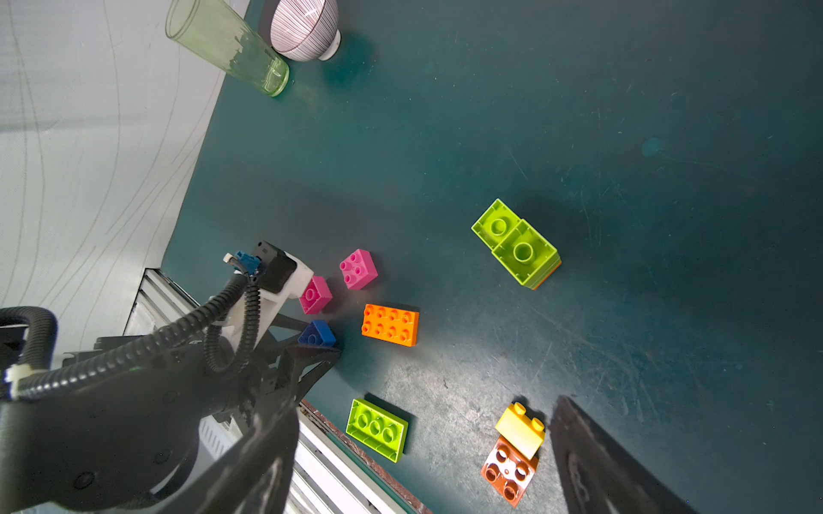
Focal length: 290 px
[request] On the horizontal interval spanning the centers of the blue lego brick at column 324, row 336 and the lime green brick at column 498, row 220, which end, right or left, is the blue lego brick at column 324, row 336 at?
[reply] left
[request] In standard image pixel coordinates, would the check x(the lime green brick at column 498, row 220) < x(the blue lego brick at column 324, row 336) pass?
[reply] no
